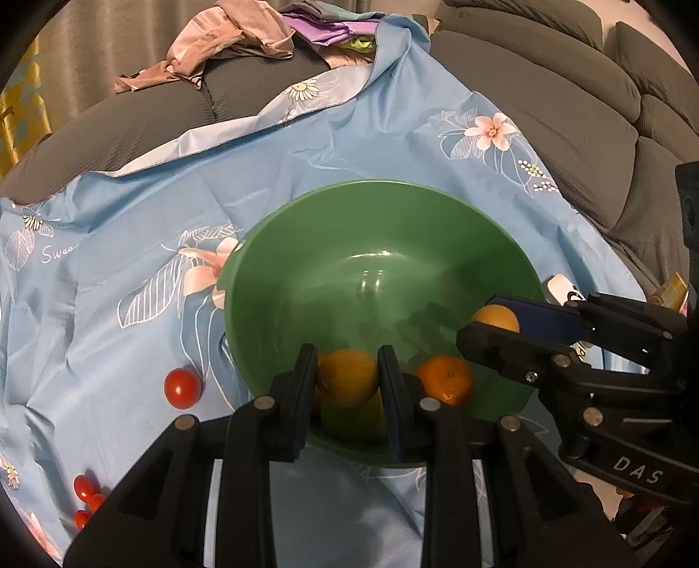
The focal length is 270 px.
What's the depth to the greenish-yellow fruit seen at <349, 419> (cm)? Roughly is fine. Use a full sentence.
The camera sees the greenish-yellow fruit seen at <349, 419> at a depth of 12 cm.
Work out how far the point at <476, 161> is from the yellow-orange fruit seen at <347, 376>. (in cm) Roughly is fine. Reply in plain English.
Straight-line distance, the point at <476, 161> to the yellow-orange fruit seen at <347, 376>: 51 cm.
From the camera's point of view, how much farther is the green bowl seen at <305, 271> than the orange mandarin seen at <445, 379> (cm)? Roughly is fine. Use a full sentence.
The extra depth of the green bowl seen at <305, 271> over the orange mandarin seen at <445, 379> is 7 cm.
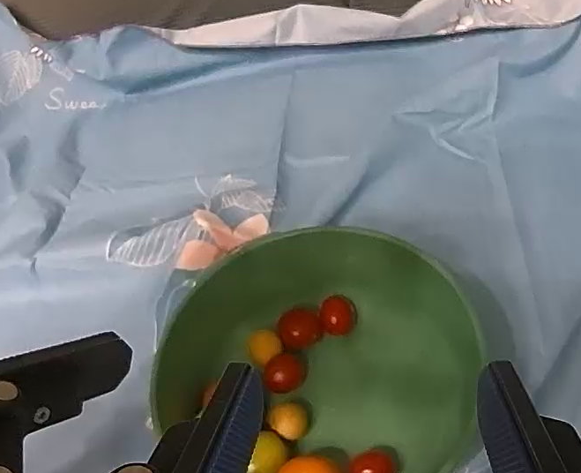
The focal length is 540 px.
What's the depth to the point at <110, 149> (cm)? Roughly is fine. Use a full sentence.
The camera sees the point at <110, 149> at a depth of 61 cm.
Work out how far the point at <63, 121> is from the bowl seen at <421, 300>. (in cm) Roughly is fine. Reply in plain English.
Straight-line distance, the point at <63, 121> to the bowl seen at <421, 300>: 54 cm.
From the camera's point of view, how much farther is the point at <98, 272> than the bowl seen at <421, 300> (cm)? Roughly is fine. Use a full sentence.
The extra depth of the point at <98, 272> over the bowl seen at <421, 300> is 12 cm.
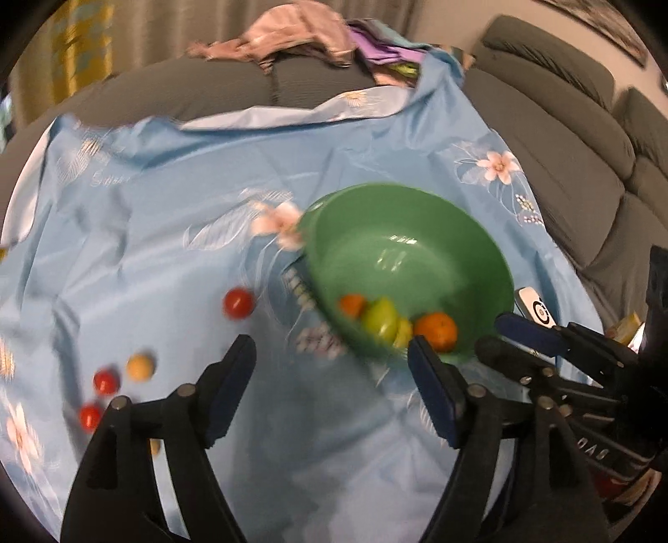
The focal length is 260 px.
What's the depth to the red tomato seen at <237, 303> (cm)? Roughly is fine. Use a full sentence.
The camera sees the red tomato seen at <237, 303> at a depth of 22 cm.
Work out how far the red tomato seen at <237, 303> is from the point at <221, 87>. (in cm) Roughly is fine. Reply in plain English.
Straight-line distance, the red tomato seen at <237, 303> to the point at <221, 87>: 46 cm.
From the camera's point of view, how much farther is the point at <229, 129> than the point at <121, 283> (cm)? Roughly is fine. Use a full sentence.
The extra depth of the point at <229, 129> over the point at <121, 283> is 21 cm.
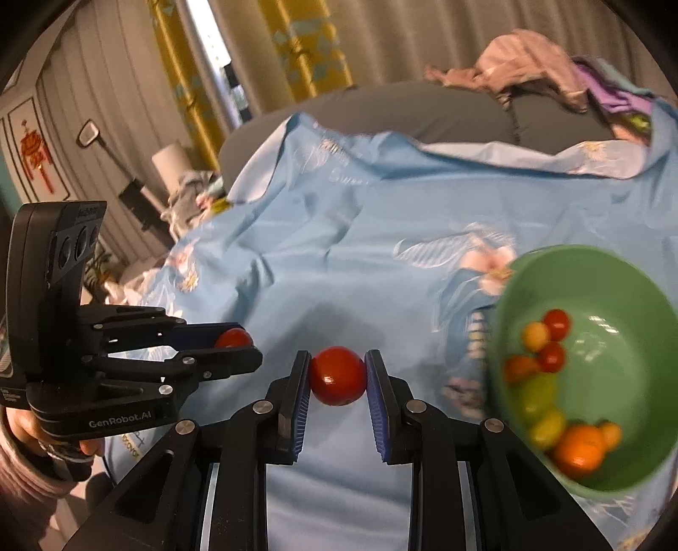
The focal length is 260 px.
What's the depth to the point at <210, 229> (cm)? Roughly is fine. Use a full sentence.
The camera sees the point at <210, 229> at a depth of 55 cm.
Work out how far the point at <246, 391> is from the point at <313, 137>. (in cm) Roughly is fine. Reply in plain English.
Straight-line distance, the point at <246, 391> to the point at <313, 137>: 52 cm.
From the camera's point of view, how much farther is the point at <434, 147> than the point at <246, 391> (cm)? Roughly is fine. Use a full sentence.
The extra depth of the point at <434, 147> over the point at <246, 391> is 19 cm.
